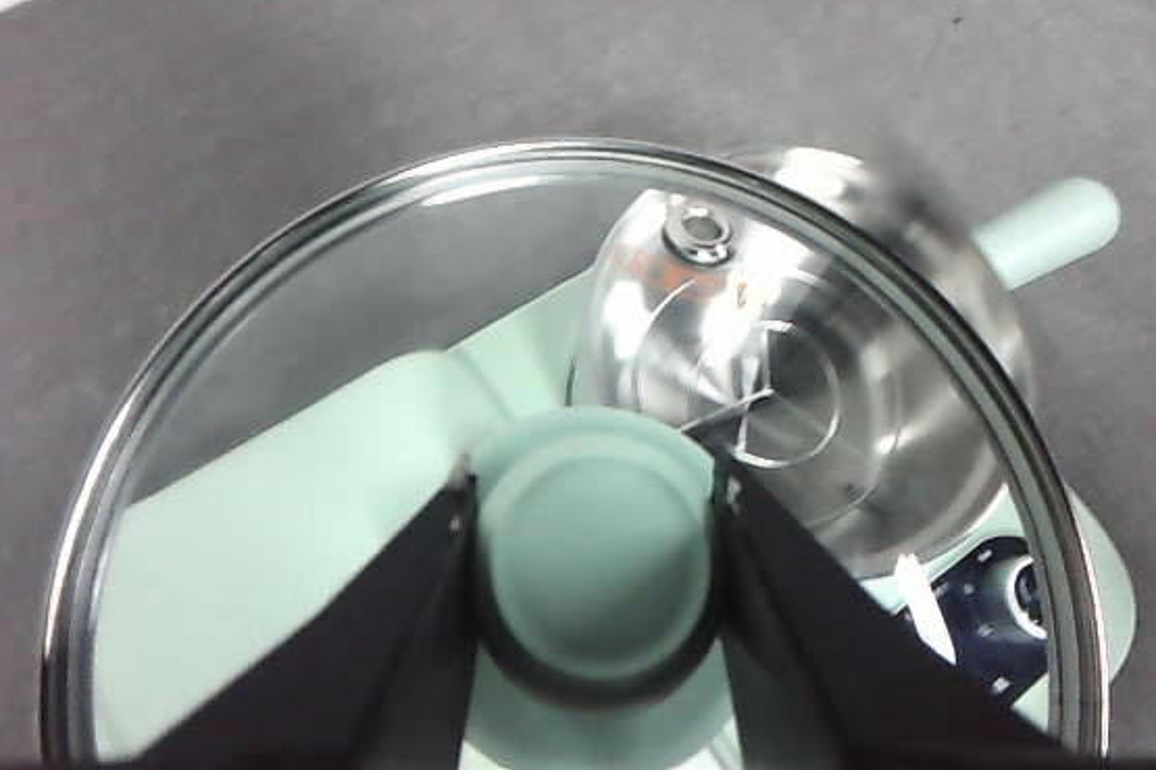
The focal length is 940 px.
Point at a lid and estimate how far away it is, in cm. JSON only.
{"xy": [528, 354], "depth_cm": 39.3}
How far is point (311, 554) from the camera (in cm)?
33.2
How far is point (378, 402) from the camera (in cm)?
35.6
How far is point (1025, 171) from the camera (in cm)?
53.2
